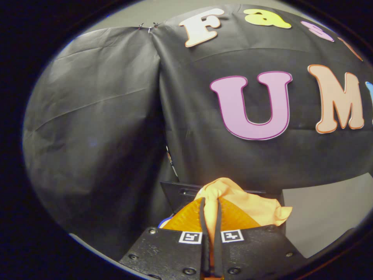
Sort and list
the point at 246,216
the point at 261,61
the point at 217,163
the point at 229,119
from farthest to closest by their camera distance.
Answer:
the point at 217,163, the point at 229,119, the point at 261,61, the point at 246,216

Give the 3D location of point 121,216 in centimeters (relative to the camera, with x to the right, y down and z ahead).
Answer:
(-28.7, 33.7, 37.6)

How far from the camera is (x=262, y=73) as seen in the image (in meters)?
0.332

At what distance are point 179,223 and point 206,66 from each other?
558 mm

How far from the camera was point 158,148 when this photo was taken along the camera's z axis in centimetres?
55.3

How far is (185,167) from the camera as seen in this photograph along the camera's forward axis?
2.009 ft

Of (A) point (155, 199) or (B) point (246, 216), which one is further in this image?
(A) point (155, 199)

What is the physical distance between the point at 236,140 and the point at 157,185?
419 mm

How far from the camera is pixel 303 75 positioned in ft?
0.783

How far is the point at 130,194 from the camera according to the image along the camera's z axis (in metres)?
0.428

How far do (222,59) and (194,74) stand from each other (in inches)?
5.62

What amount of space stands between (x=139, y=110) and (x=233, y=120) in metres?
0.379

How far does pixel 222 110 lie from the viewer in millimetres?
491

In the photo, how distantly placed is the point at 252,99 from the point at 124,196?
2.110ft

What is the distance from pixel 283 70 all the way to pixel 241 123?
30.3cm

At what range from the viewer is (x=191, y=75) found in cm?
49.1

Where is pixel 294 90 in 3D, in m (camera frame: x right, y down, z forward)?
(0.356, -0.207, 0.289)

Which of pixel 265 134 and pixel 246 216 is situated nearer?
pixel 246 216

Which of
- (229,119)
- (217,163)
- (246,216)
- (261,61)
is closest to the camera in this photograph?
(246,216)

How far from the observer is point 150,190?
50.7cm

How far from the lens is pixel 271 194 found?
0.460 meters

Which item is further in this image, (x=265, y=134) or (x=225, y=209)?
(x=265, y=134)

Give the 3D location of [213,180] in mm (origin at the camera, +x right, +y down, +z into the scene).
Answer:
(135, 238, 615)
